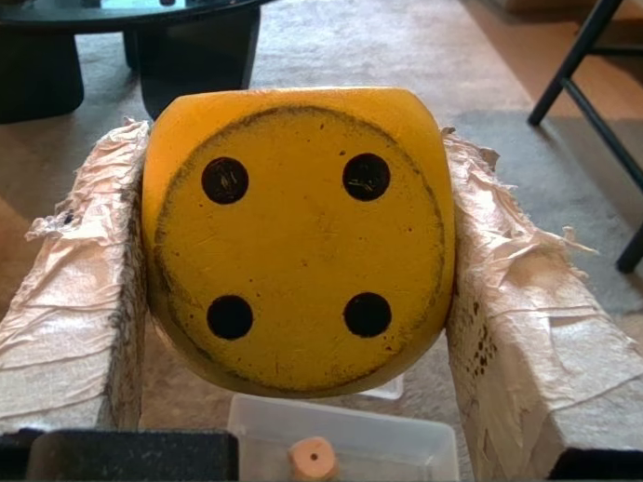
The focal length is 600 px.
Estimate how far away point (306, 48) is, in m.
1.512
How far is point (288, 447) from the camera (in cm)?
76.3
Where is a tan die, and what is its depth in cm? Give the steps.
Position in the image: (313, 459)
Edges: (291, 466), (336, 455)
Apparent size = √((336 - 291)² + (466 - 455)²) = 46 px
True size ≈ 5.5 cm
Depth = focal length × true size / apparent size = 600 × 5.5 / 46 = 71.7 cm
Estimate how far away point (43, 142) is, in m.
1.224
